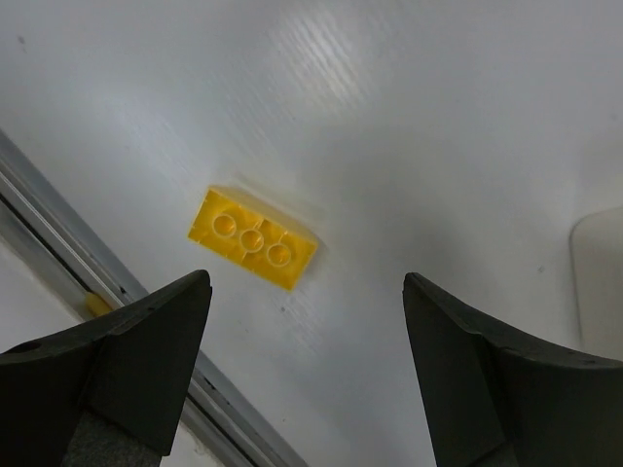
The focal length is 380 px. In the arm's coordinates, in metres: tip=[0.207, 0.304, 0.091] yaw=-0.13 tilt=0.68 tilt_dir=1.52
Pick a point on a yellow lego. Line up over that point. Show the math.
Yellow lego: pixel (235, 224)
Going straight down, the gripper lands at: (315, 249)
Gap right in the picture ≈ -0.041 m
Gap up in the picture ≈ 0.013 m
Picture right, in the arm's axes = (cos(yaw), sin(yaw)) = (cos(-0.13), sin(-0.13)) = (0.992, -0.130)
Picture up, in the arm's axes = (-sin(yaw), cos(yaw)) = (0.130, 0.992)
Move = gap right × picture right + gap up × picture up = -0.041 × (0.992, -0.130) + 0.013 × (0.130, 0.992) = (-0.039, 0.018) m
New position = tip + move = (0.207, 0.304) + (-0.039, 0.018) = (0.168, 0.322) m
Distance to move = √((-0.039)² + 0.018²) = 0.043 m
Lined up already (within 0.02 m)? 0.043 ≥ 0.02, so no
